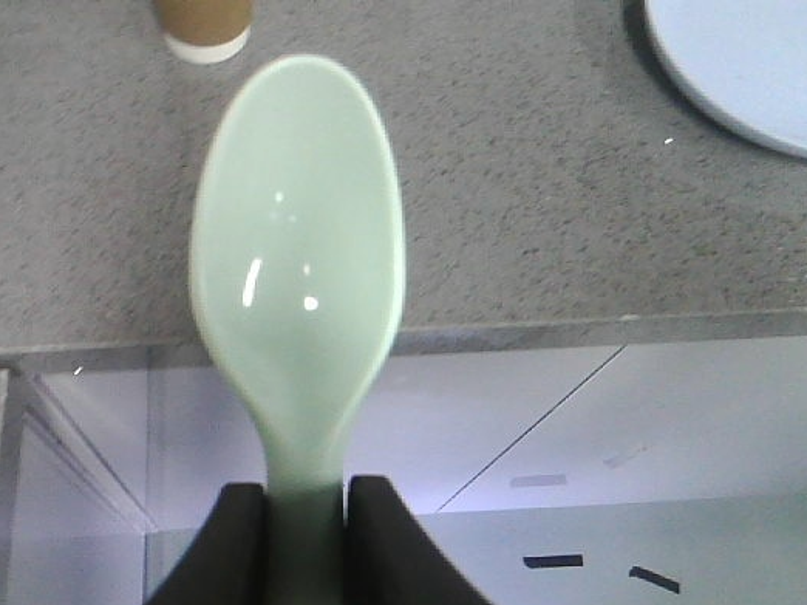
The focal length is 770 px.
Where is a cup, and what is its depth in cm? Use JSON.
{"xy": [206, 31], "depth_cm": 48.5}
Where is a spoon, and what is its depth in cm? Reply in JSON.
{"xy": [299, 225], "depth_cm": 13.9}
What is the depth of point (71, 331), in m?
0.433
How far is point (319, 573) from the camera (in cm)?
12.2
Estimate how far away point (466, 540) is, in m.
1.209
